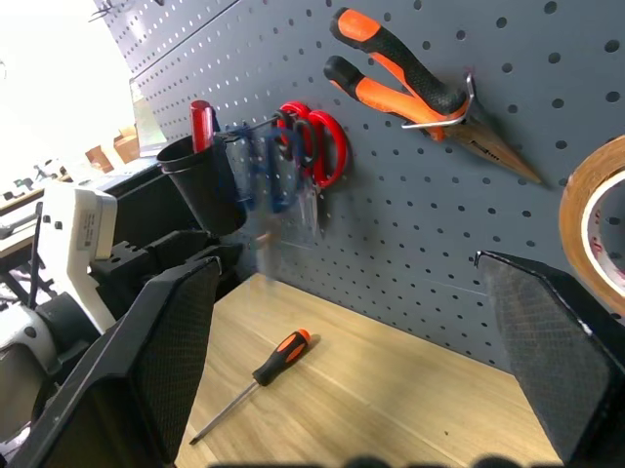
Tell me if the spot at pixel (185, 169) is beyond 8.4in from the camera.
Yes
Tell me if the spot at pixel (322, 94) is beyond 5.5in from the camera.
Yes
Tell me if the screwdriver seen at (256, 383) is beyond 33in from the camera.
No
Tell me if the spot at pixel (571, 301) is beyond 1.2in from the camera.
Yes
Tell me if the spot at pixel (62, 237) is beyond 5in from the camera.
Yes
Tell me if the spot at pixel (502, 191) is beyond 7in from the camera.
Yes
What depth would a depth sensor at the camera report for the spot at pixel (193, 349)? Answer in a sentence.
The spot at pixel (193, 349) has a depth from the camera of 3in.
